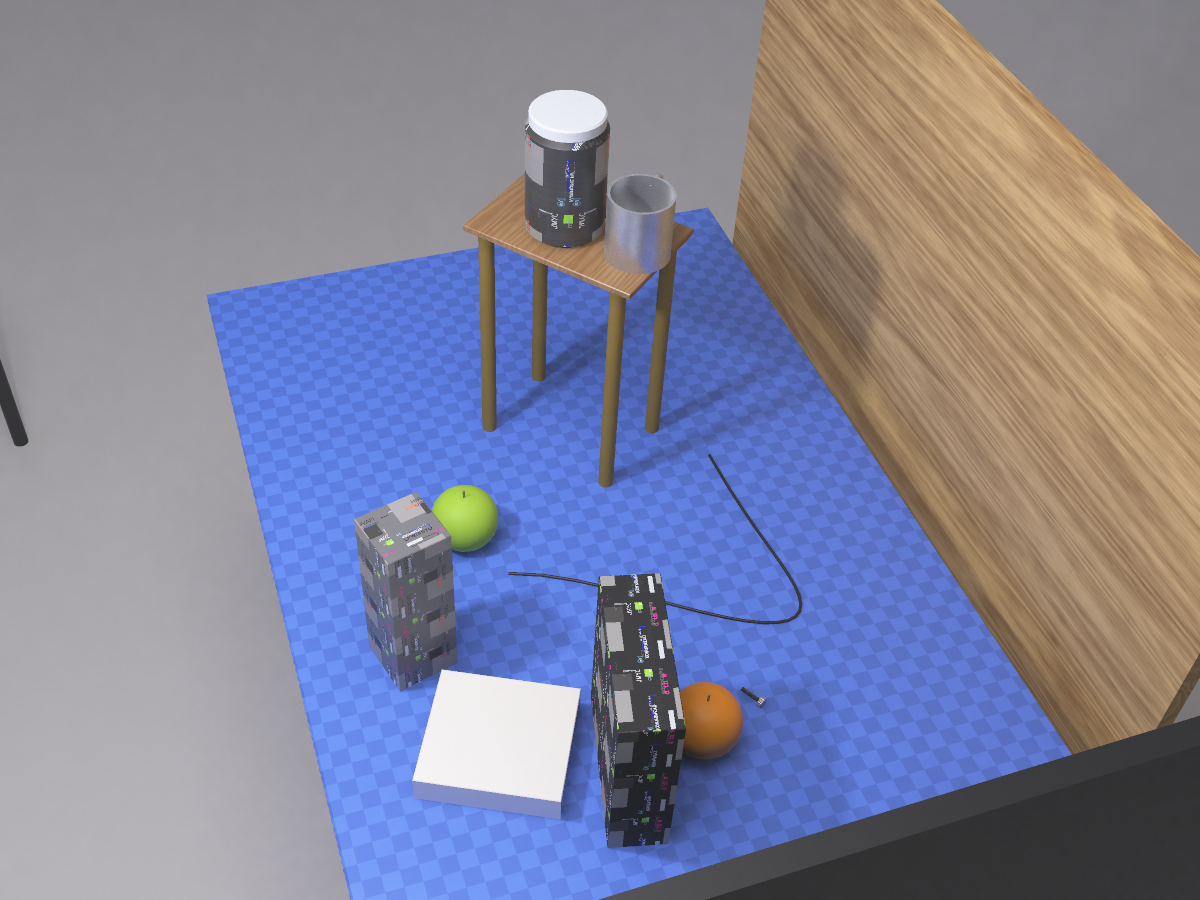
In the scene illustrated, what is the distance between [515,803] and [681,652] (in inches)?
10.46

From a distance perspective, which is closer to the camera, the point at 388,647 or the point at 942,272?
the point at 388,647

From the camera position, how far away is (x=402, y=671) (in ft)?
4.796

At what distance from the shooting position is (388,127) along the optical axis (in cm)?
361.9

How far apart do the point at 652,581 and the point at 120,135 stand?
8.833 ft

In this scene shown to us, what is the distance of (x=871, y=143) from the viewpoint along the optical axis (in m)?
1.716

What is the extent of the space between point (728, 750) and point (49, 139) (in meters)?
2.799

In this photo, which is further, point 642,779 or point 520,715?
point 520,715

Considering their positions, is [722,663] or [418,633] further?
[722,663]

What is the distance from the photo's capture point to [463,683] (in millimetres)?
1453

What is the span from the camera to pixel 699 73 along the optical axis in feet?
12.708

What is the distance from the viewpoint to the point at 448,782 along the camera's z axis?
4.499 feet

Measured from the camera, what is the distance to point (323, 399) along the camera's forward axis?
1.790m

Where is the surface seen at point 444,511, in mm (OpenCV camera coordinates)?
(-175, 69, 1580)

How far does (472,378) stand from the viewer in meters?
1.830

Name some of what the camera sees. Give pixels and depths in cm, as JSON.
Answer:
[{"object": "mug", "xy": [638, 231], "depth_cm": 145.9}]

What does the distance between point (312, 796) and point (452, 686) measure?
917 millimetres

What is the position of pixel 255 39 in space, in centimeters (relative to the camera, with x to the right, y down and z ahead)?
(-95.5, -113.8, 389.8)
